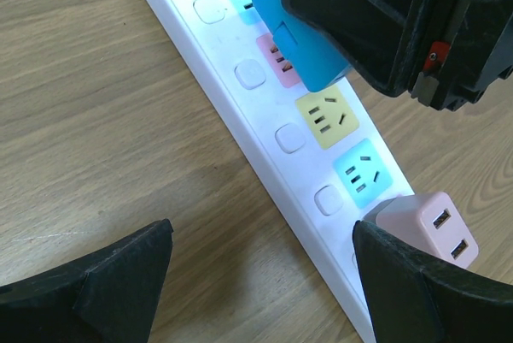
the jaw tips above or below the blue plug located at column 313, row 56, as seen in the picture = below
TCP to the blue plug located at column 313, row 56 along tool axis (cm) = 7.1
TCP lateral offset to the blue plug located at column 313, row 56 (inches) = 1.0 right
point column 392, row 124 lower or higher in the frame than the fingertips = higher
